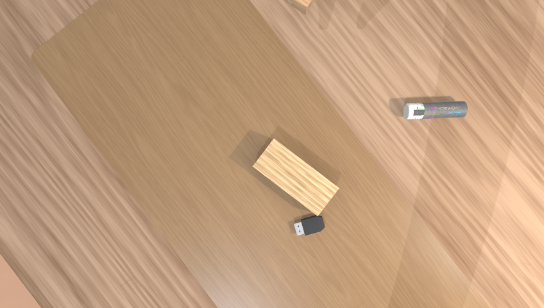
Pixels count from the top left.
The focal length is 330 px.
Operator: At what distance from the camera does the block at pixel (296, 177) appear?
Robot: The camera depth at the block at pixel (296, 177) is 36.9 centimetres.
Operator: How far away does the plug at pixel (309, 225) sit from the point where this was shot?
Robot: The camera sees the plug at pixel (309, 225) at a depth of 38.2 centimetres.
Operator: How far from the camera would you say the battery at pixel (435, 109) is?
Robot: The camera is separated from the battery at pixel (435, 109) by 37.0 centimetres.
